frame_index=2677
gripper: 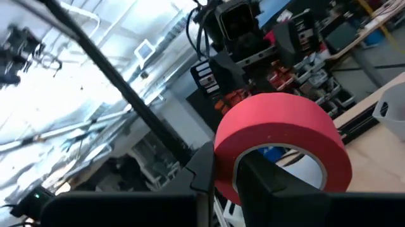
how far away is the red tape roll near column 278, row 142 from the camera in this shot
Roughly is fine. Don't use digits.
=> Nine centimetres
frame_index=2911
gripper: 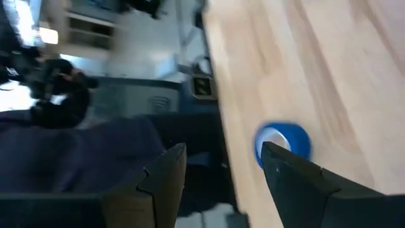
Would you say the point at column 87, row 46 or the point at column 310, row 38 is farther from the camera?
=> The point at column 87, row 46
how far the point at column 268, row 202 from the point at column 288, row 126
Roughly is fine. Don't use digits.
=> Eleven centimetres
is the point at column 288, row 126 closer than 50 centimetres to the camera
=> Yes
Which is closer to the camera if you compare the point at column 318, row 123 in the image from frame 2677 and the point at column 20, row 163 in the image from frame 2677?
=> The point at column 318, row 123 in the image from frame 2677
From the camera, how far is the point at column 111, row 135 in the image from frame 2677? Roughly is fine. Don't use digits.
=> Four hundred sixty centimetres
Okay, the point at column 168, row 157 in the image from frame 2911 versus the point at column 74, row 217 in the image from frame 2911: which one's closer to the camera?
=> The point at column 74, row 217 in the image from frame 2911
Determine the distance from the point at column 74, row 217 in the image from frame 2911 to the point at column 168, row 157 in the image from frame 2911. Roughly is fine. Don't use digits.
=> Five centimetres
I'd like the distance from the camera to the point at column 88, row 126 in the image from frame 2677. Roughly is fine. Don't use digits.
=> Four hundred eighteen centimetres
